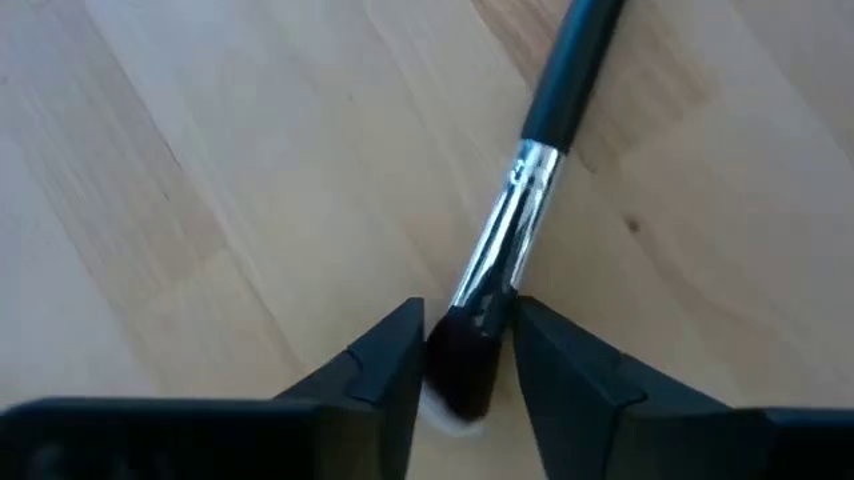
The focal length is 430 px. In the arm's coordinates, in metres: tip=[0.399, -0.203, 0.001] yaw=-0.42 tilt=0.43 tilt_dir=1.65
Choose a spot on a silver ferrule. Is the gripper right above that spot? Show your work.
Silver ferrule: at (511, 228)
Spot straight below the gripper: (470, 319)
Gap right in the picture ≈ 0.010 m
Gap up in the picture ≈ 0.023 m
Picture right, in the arm's axes = (cos(yaw), sin(yaw)) = (cos(-0.42), sin(-0.42)) = (0.913, -0.408)
Picture up, in the arm's axes = (-sin(yaw), cos(yaw)) = (0.408, 0.913)
Move = gap right × picture right + gap up × picture up = 0.010 × (0.913, -0.408) + 0.023 × (0.408, 0.913) = (0.019, 0.017) m
Target = tip + move = (0.399, -0.203) + (0.019, 0.017) = (0.418, -0.186) m
Distance to move = √(0.019² + 0.017²) = 0.025 m
Lined up (within 0.02 m)? 0.025 ≥ 0.02, so no
